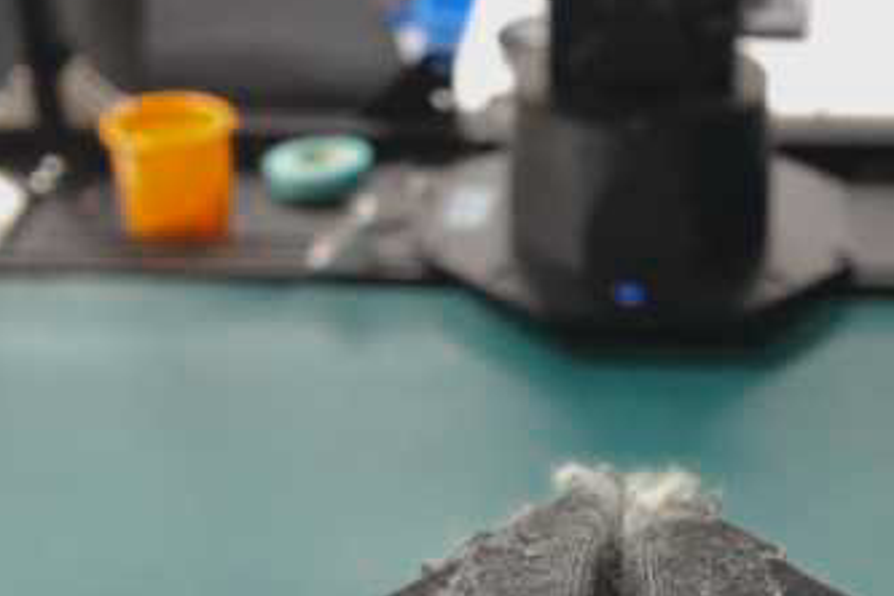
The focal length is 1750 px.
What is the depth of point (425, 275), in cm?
83.1
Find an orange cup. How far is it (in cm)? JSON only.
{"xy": [167, 159], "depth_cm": 83.7}
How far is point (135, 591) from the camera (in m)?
0.620
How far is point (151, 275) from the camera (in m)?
0.833
